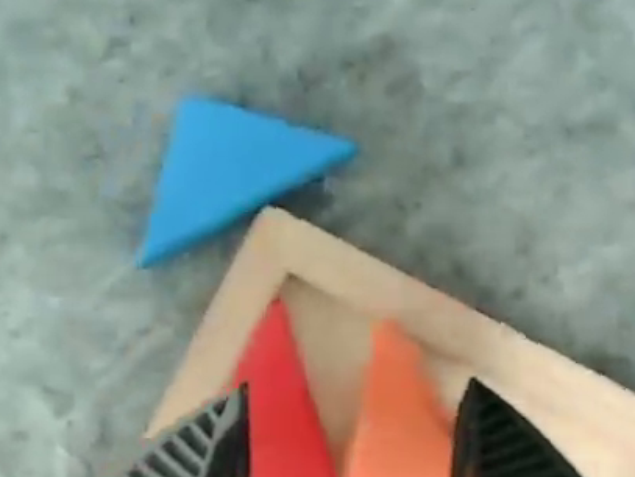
the square pale wooden tray at [531, 359] depth (from camera) (inches)	5.5
Distance (the square pale wooden tray at [531, 359], pixel [465, 98]) (inches)	2.2
pixel [105, 72] distance from lens (inches)	6.0
